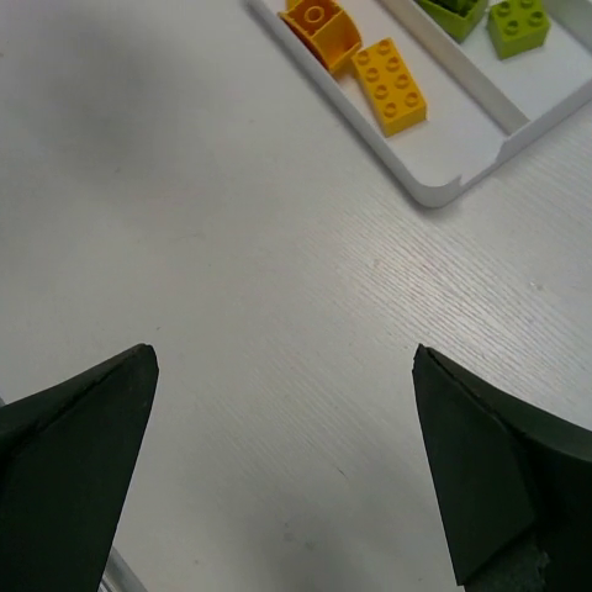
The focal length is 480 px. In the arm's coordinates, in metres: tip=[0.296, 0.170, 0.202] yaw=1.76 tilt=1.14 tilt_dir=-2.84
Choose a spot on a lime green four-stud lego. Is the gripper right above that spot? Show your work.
Lime green four-stud lego: at (519, 24)
Spot straight below the gripper: (357, 391)
Offset right in the image ≈ 0.119 m
Offset up in the image ≈ 0.244 m
Image right, in the arm's axes = (cos(yaw), sin(yaw)) = (cos(1.76), sin(1.76)) = (-0.188, 0.982)
Image up, in the arm's axes = (-sin(yaw), cos(yaw)) = (-0.982, -0.188)
Move = offset right × image right + offset up × image up = 0.119 × (-0.188, 0.982) + 0.244 × (-0.982, -0.188) = (-0.262, 0.071) m
Goal = tip + move = (0.296, 0.170) + (-0.262, 0.071) = (0.034, 0.241) m
Distance to move = √((-0.262)² + 0.071²) = 0.271 m
Lined up (within 0.02 m)? 0.271 ≥ 0.02, so no
